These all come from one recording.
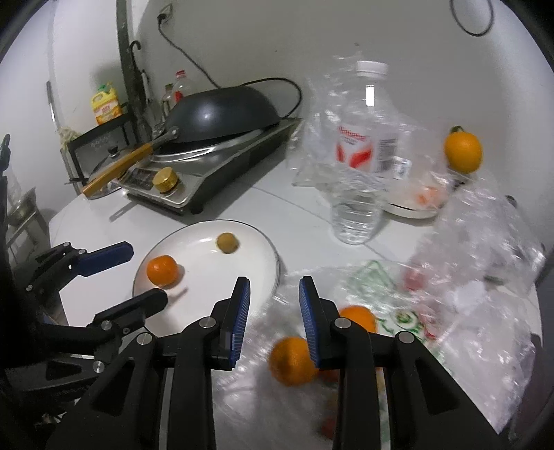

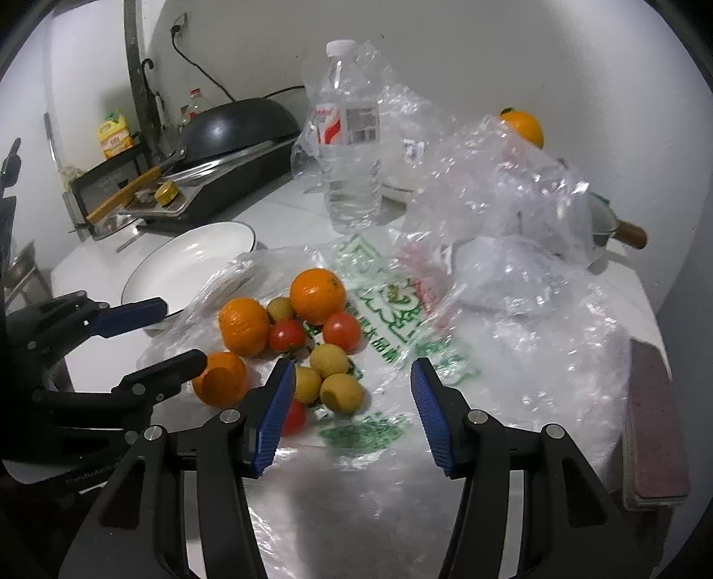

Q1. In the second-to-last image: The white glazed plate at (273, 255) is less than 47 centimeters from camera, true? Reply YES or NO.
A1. YES.

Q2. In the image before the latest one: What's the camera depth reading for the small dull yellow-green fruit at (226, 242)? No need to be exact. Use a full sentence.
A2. The range from the camera to the small dull yellow-green fruit at (226, 242) is 26 centimeters.

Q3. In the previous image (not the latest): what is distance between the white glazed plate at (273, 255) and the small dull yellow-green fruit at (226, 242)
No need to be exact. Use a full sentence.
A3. The real-world distance between the white glazed plate at (273, 255) and the small dull yellow-green fruit at (226, 242) is approximately 7 centimeters.

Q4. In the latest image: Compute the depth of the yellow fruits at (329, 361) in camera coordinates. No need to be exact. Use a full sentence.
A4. The yellow fruits at (329, 361) appear at a camera distance of 17 centimeters.

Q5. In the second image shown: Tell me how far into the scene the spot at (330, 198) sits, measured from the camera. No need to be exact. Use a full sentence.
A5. Measured from the camera, the spot at (330, 198) is 30 centimeters away.

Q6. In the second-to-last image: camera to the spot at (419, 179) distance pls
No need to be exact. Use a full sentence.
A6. The spot at (419, 179) appears at a camera distance of 26 centimeters.

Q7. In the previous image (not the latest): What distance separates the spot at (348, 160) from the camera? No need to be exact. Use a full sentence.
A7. The distance from the camera to the spot at (348, 160) is 21 centimeters.

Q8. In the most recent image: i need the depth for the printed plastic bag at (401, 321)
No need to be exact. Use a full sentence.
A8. The distance between the lens and the printed plastic bag at (401, 321) is 22 centimeters.

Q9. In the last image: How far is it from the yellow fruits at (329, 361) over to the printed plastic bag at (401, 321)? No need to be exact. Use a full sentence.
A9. Between the yellow fruits at (329, 361) and the printed plastic bag at (401, 321), the distance is 7 centimeters.

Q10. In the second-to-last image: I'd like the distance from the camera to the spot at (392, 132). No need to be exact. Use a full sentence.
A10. The z-distance from the camera to the spot at (392, 132) is 18 centimeters.

